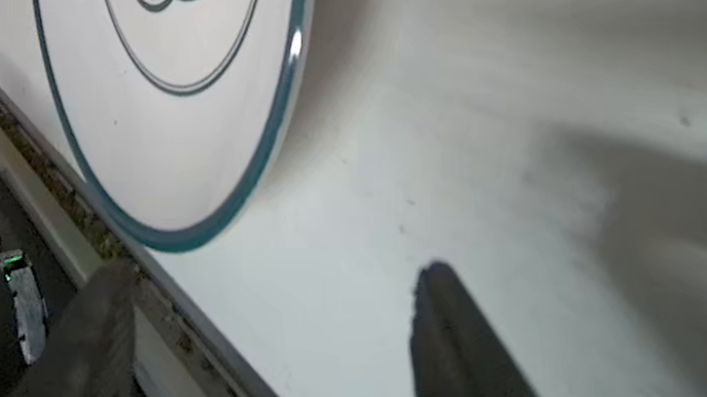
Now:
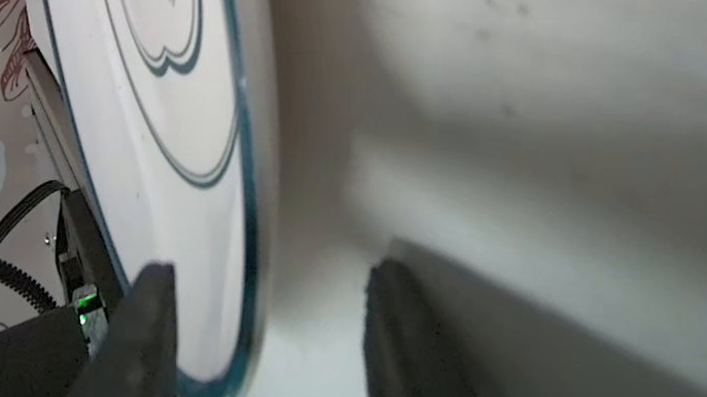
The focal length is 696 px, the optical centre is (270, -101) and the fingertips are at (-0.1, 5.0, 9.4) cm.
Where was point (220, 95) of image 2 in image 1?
[229, 13]
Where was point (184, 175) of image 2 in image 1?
[170, 90]
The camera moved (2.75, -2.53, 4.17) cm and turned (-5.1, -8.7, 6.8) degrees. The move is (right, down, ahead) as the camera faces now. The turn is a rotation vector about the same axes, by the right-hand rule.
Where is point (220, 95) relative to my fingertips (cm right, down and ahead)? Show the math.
In image 1: (229, 13)
Lens distortion: small
Without the rotation = (229, 13) rotated by (5.1, 8.7, -6.8) degrees = (345, -52)
Parallax in y = -52 - 95 = -147 px
Pixels from centre = -52 - (-101) = 49 px
Depth = (focal length · move down - pixels from centre · move ahead) / parallax = (696 · (-2.53) - 49 · 4.17) / (-147) = (-1760.88 - 204.33) / (-147) = -1965.21 / (-147) = 13.4 cm
Right of the camera ≈ -0.9 cm
Down from the camera ≈ 3.5 cm
From the fingertips = (right, down, depth) - fingertips = (-0.9, 3.5, 13.4) - (-0.1, 5.0, 9.4) = (-0.8, -1.5, 4.0) cm
Would the fingertips close on that exact spot? no
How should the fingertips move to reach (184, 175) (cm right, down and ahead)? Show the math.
In image 1: (170, 90)
Lens distortion: small
Without the rotation = (170, 90) rotated by (5.1, 8.7, -6.8) degrees = (296, 28)
Parallax in y = 28 - 175 = -147 px
Pixels from centre = 28 - (-101) = 129 px
Depth = (focal length · move down - pixels from centre · move ahead) / parallax = (696 · (-2.53) - 129 · 4.17) / (-147) = (-1760.88 - 537.93) / (-147) = -2298.81 / (-147) = 15.6 cm
Right of the camera ≈ -1.9 cm
Down from the camera ≈ 5.8 cm
From the fingertips = (right, down, depth) - fingertips = (-1.9, 5.8, 15.6) - (-0.1, 5.0, 9.4) = (-1.8, 0.8, 6.2) cm
Would the fingertips close on that exact spot? no
